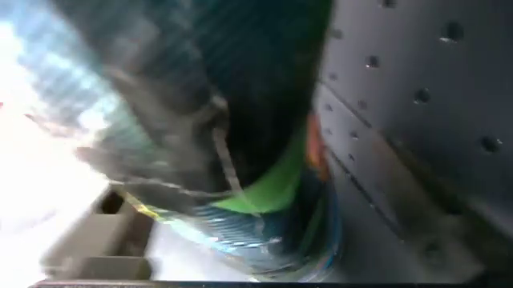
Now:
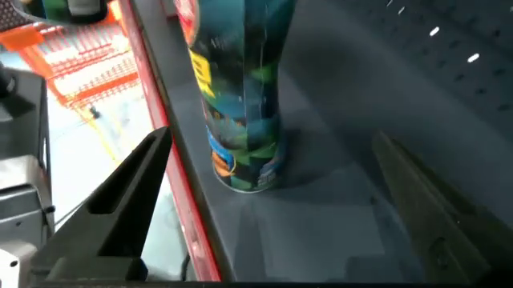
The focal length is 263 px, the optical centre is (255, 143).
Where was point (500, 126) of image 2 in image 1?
out of view
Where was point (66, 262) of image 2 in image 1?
on the gripper
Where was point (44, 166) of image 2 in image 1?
out of view
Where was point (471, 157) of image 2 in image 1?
out of view
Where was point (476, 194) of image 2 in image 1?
out of view
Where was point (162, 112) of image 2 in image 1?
out of view
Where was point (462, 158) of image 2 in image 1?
out of view
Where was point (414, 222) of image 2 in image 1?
on the gripper
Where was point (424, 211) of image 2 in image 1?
on the gripper
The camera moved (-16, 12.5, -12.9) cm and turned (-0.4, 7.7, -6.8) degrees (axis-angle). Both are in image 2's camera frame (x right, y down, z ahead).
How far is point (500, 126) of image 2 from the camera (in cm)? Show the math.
Match in image 1: out of view, so can't triangulate
Depth by eye ≈ 25.8 cm
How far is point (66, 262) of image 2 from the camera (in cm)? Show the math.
Match in image 1: it moves with the camera, so can't triangulate
Depth by eye ≈ 6.0 cm
